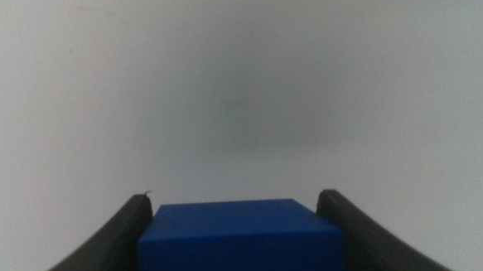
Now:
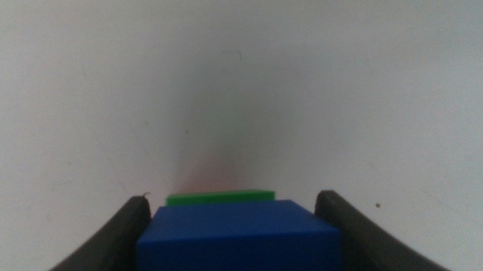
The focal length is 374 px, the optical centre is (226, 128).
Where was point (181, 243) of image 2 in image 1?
on the gripper
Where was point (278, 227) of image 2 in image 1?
on the gripper
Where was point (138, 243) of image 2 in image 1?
on the gripper
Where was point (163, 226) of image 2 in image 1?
on the gripper
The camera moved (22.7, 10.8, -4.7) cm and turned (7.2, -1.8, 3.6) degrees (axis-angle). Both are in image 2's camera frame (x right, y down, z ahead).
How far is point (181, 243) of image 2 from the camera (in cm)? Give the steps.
In image 1: it moves with the camera, so can't triangulate
Depth by eye ≈ 10.0 cm
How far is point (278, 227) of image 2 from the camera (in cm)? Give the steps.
In image 1: it moves with the camera, so can't triangulate
Depth by eye ≈ 11.6 cm
